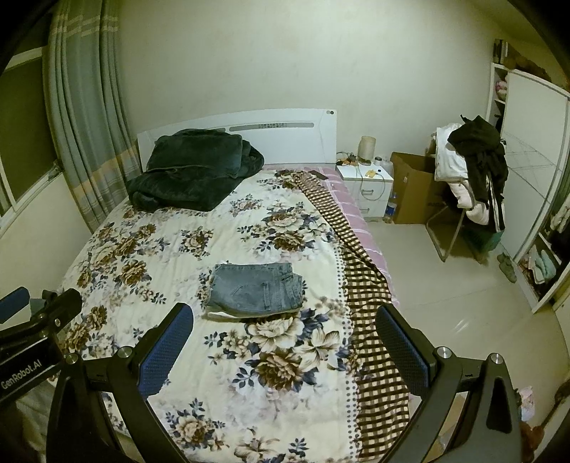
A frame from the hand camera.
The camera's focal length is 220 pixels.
Input: Any nightstand in view?
Output: Yes.
Input: Out of pixel [445, 136] and pixel [366, 89], which one is the farther away?
Output: pixel [366, 89]
